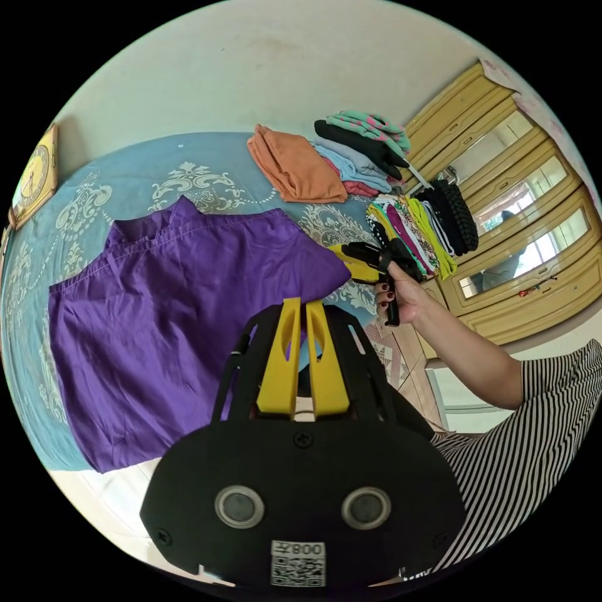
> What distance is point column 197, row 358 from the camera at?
25.5 cm.
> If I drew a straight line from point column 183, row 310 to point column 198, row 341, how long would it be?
6.4 cm.
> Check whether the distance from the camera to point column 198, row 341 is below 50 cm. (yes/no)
Yes.
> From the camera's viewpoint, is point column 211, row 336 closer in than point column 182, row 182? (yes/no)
Yes.
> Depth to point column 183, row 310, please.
27.4 cm.
